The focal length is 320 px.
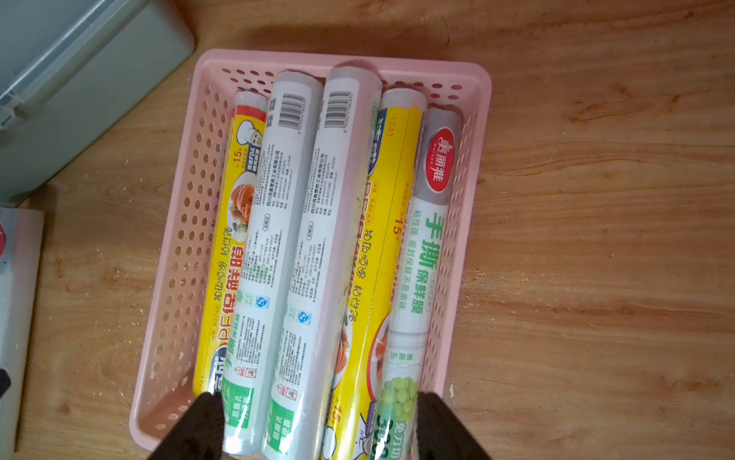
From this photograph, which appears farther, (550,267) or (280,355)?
(550,267)

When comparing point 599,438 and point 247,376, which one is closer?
point 247,376

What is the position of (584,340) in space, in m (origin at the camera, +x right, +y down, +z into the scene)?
(0.190, 0.092, 0.312)

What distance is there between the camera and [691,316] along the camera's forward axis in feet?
1.006

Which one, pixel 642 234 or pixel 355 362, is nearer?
pixel 355 362

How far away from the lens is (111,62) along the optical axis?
298mm

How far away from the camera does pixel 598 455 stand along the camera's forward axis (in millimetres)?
304

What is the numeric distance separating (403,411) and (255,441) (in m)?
0.126

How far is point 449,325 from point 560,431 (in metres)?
0.163

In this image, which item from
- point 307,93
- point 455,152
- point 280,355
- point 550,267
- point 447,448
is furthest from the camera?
point 550,267

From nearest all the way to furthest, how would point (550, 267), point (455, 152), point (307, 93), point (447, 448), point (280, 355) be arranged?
point (447, 448) → point (280, 355) → point (307, 93) → point (455, 152) → point (550, 267)

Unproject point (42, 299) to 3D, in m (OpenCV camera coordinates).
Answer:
(-0.435, 0.087, 0.370)

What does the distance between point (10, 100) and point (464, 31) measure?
1.484 feet

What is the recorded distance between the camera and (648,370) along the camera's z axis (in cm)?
30.6

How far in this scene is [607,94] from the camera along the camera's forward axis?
327 millimetres

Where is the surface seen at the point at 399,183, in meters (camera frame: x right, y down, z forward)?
(0.023, -0.035, 0.261)

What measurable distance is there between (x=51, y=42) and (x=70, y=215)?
216 millimetres

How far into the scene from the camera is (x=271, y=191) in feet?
0.865

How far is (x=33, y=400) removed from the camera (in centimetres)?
36.1

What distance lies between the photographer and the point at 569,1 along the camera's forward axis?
33.7 centimetres

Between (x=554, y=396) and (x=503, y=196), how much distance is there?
174mm

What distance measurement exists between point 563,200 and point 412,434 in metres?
0.242

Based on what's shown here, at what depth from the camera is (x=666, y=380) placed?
0.305m
